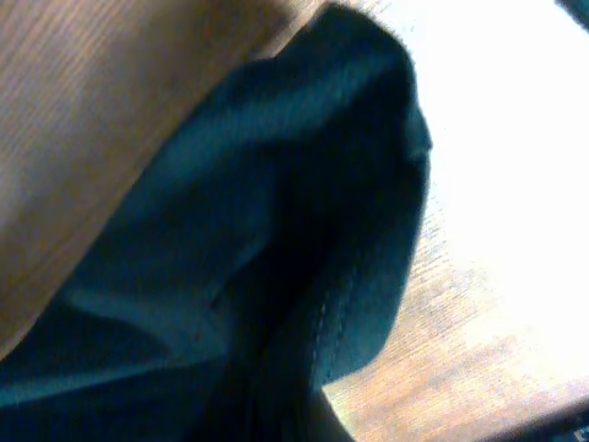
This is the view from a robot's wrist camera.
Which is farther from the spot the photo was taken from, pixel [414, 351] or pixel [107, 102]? pixel [414, 351]
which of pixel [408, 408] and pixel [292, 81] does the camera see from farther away pixel [408, 408]
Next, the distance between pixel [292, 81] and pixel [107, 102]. 62 millimeters
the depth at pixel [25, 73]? 121 millimeters
